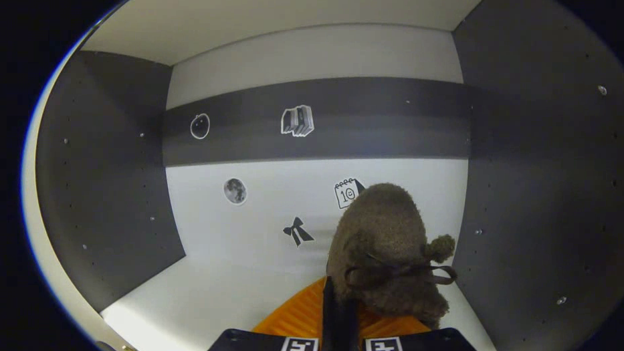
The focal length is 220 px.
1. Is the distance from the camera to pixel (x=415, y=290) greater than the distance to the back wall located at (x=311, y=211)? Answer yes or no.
No.
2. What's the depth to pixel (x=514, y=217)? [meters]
0.128 m.
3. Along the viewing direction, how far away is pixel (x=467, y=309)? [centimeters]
16.4 cm.
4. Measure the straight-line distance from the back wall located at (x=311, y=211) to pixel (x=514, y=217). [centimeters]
24.8 cm.
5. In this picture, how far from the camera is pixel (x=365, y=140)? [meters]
0.257 m.
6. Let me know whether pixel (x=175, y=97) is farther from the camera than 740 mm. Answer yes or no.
No.
